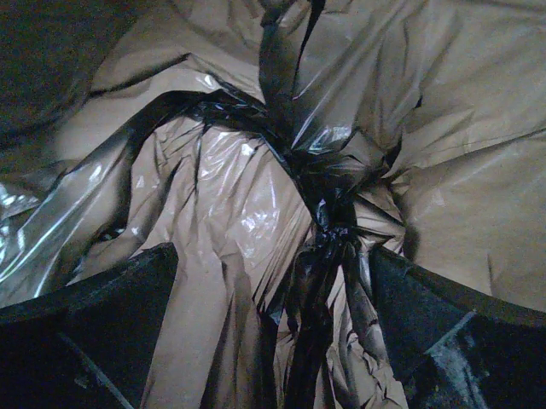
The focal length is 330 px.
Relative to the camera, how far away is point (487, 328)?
6.1cm

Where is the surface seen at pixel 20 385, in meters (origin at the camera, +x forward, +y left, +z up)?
(0.063, 0.048, -0.034)

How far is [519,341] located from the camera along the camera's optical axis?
0.055 metres

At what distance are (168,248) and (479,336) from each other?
0.109 meters

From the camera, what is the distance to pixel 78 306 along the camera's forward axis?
0.257 ft

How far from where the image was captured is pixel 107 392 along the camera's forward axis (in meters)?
0.093

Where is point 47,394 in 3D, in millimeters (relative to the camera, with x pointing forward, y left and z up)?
(70, 48, -39)

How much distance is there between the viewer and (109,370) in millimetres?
94

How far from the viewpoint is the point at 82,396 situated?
0.081 metres

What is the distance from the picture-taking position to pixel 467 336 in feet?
0.217

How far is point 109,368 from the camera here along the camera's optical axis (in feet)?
0.310

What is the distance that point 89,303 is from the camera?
8.3cm

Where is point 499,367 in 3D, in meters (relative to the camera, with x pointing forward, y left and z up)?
(0.059, -0.040, -0.029)
